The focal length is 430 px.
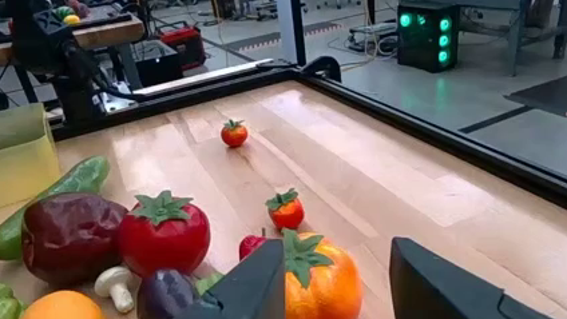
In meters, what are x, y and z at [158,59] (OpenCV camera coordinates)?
(-0.741, -0.590, 2.620)

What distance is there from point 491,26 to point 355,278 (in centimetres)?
490.1

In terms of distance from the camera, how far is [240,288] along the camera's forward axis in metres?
0.076

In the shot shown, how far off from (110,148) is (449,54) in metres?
3.630

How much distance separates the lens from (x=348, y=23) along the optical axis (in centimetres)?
489.3

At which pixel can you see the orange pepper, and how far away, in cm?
[314,296], 24.3 cm

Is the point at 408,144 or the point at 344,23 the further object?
the point at 344,23

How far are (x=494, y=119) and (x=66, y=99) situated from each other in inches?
107.38

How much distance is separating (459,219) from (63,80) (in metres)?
0.593

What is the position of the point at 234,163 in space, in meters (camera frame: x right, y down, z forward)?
(-0.058, 0.006, 0.521)

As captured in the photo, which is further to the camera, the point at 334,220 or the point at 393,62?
the point at 393,62

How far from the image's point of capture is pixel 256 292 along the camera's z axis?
74 millimetres

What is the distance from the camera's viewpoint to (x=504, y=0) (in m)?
3.314

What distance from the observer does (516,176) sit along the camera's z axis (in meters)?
0.410

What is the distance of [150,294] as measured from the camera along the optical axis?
271 millimetres

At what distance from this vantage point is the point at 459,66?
384.0 centimetres

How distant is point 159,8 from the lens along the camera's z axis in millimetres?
4513
